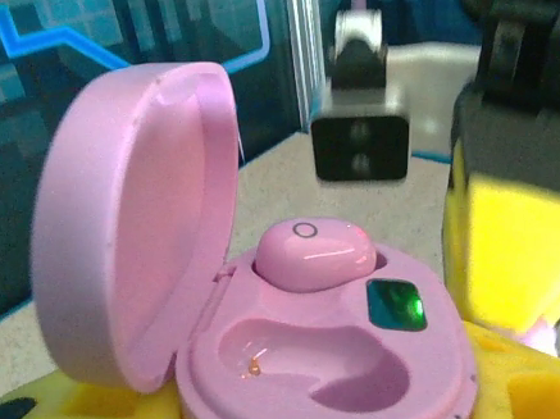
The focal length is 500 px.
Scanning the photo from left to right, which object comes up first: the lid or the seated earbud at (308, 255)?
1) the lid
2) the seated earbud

1) the lid

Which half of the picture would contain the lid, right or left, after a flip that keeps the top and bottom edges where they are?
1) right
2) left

1) right

